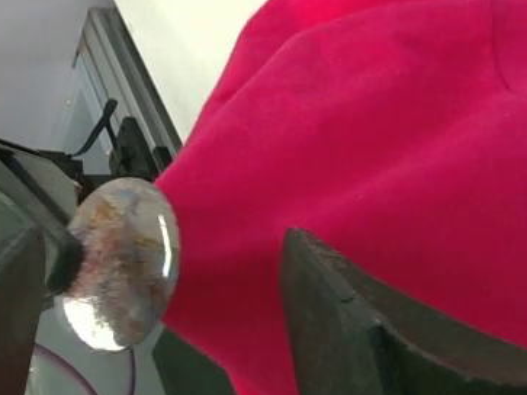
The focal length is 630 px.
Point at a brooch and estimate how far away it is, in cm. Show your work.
Position in the image: (122, 265)
Edge pixels: (109, 350), (132, 177)
Size in the image = sqrt((132 - 109)**2 + (350 - 177)**2) = 175 px
True size ~ 4.3 cm
Distance = focal length * true size / size in the image = 630 * 4.3 / 175 = 15.5 cm
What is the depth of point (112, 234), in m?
0.158
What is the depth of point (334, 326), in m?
0.096
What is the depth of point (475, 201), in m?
0.197
